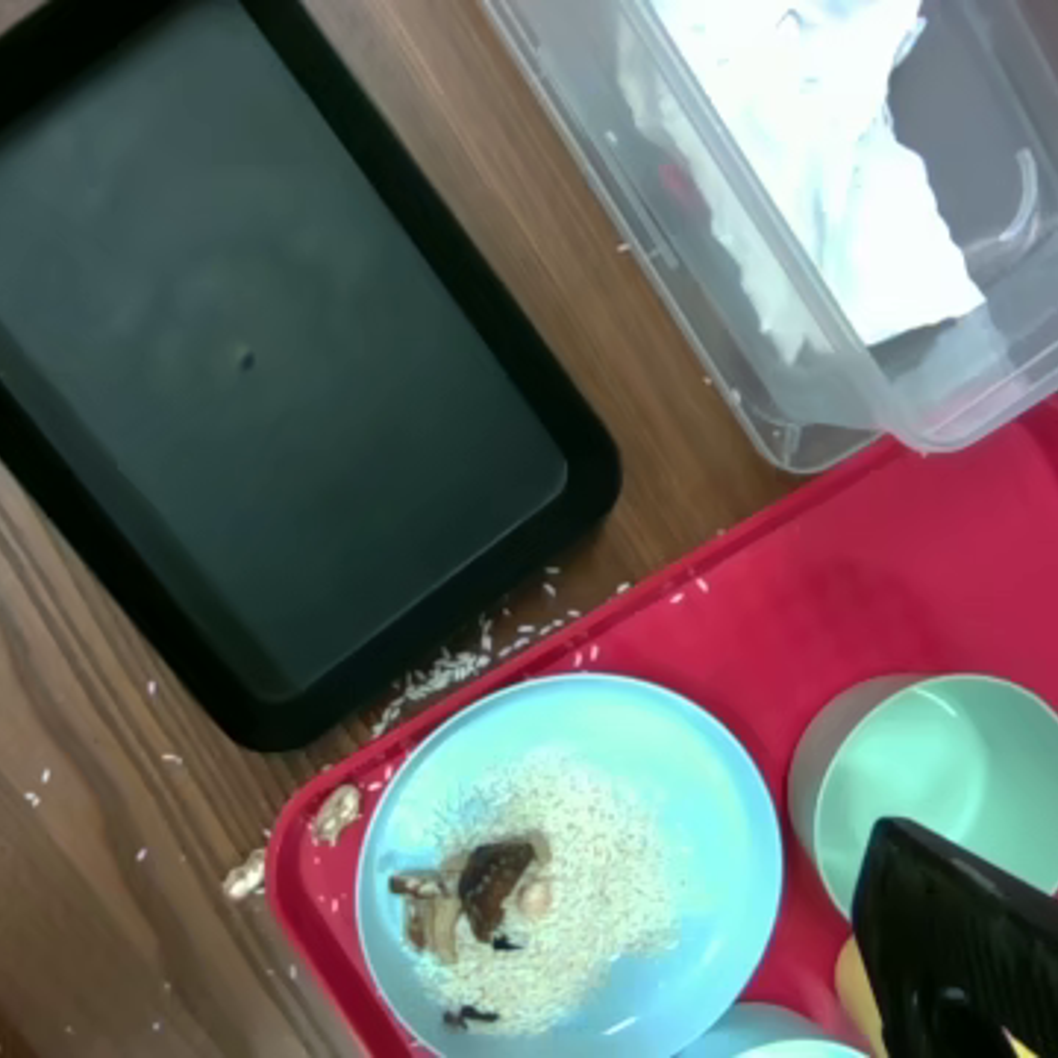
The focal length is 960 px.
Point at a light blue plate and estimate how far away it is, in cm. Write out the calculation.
Location: (606, 718)
Opposite edges: (360, 865), (783, 865)
Span in pixels = 783 - 360 = 423 px
Physical span: about 18.7 cm
Distance from the camera = focal length * physical span / span in pixels = 960 * 18.7 / 423 = 42.4 cm
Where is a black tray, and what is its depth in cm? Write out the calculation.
Location: (154, 248)
Opposite edges: (27, 487), (426, 181)
Span in pixels = sqrt((426 - 27)^2 + (487 - 181)^2) = 503 px
Physical span: about 20.8 cm
Distance from the camera = focal length * physical span / span in pixels = 960 * 20.8 / 503 = 39.7 cm
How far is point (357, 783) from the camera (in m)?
0.41
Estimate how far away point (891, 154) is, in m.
0.40
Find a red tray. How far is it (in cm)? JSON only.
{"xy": [944, 562], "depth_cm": 43.2}
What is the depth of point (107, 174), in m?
0.39
